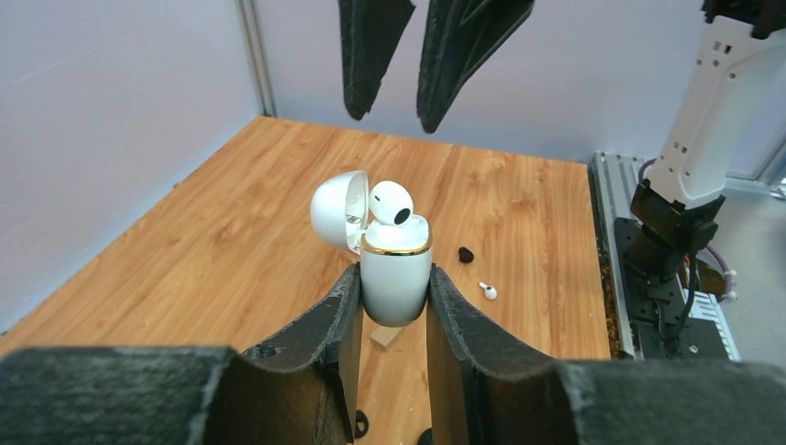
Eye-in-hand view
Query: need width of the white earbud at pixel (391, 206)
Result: 1.4 cm.
